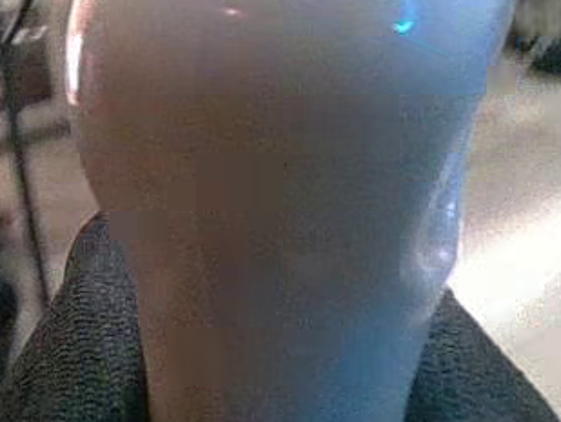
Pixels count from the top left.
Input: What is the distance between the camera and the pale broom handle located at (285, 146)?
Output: 57 mm
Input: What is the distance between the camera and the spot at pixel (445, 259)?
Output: 60 mm
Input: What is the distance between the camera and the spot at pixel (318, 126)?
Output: 57 mm
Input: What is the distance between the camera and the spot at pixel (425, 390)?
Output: 65 mm
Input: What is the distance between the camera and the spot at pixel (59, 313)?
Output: 68 mm
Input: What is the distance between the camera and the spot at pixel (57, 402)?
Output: 59 mm
